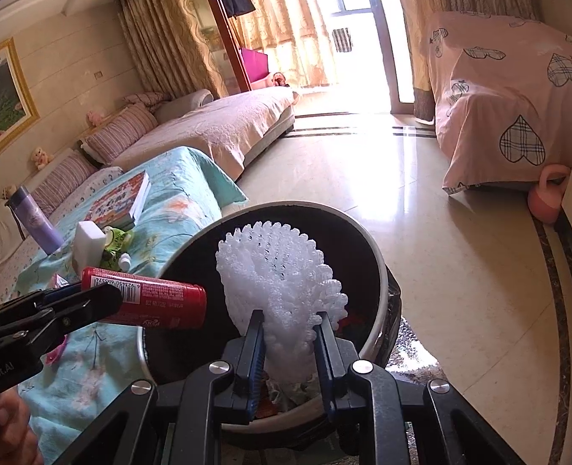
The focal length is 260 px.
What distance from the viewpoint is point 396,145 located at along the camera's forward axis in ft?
4.623

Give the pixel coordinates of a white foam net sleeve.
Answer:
(281, 281)

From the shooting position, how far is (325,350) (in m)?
0.086

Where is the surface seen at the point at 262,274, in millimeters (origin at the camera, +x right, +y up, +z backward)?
(-10, -19, -115)

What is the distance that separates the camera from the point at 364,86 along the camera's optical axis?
2.662 m

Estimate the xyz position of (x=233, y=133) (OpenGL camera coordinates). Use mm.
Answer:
(-280, 537, -1321)

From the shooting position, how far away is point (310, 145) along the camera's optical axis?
1680 mm

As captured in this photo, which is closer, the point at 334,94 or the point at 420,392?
the point at 420,392

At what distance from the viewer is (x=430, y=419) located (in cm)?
5.1

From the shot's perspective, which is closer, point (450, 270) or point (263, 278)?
point (263, 278)

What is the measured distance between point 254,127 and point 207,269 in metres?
1.377

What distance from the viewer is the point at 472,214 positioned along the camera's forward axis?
0.820m

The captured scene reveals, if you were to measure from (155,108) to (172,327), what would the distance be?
2779 mm

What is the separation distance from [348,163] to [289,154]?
1.447 ft

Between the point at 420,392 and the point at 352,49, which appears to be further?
the point at 352,49

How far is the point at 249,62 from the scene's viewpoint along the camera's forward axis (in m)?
2.705

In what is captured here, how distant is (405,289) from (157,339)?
0.685 metres

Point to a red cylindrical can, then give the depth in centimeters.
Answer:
(151, 302), 14.5 centimeters

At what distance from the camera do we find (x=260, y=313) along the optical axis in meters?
0.104

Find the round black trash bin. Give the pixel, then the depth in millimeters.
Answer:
(378, 265), 163 millimeters
